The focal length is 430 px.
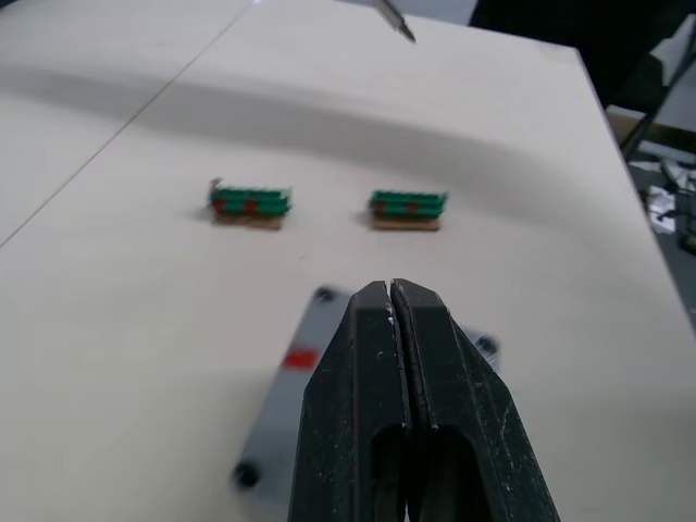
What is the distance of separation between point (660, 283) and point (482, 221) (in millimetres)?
115

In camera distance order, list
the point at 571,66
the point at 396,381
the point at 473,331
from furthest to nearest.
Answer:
1. the point at 571,66
2. the point at 473,331
3. the point at 396,381

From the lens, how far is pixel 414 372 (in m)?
0.065

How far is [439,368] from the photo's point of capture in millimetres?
64

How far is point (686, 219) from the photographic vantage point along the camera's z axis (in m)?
1.327

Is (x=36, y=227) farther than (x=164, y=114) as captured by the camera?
No

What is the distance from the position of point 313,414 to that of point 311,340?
2.94 inches

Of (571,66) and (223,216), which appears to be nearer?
(223,216)

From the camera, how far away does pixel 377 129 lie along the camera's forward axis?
0.336 m

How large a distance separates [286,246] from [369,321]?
0.587ft

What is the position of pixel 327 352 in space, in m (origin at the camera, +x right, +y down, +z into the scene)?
(-0.003, 0.015, 0.070)

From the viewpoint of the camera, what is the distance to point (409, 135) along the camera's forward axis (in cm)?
33.6

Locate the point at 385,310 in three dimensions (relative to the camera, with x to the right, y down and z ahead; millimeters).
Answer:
(7, 9, 75)

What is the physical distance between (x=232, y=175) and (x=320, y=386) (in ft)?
0.792

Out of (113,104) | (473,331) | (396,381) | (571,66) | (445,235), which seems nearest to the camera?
(396,381)

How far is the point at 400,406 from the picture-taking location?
0.060m

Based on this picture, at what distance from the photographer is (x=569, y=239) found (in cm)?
27.5

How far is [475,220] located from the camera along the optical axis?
0.912ft

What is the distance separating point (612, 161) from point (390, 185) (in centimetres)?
20.5

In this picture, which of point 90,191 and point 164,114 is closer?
point 90,191

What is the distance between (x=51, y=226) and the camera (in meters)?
0.236

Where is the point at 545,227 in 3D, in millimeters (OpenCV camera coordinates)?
(132, -21, 280)
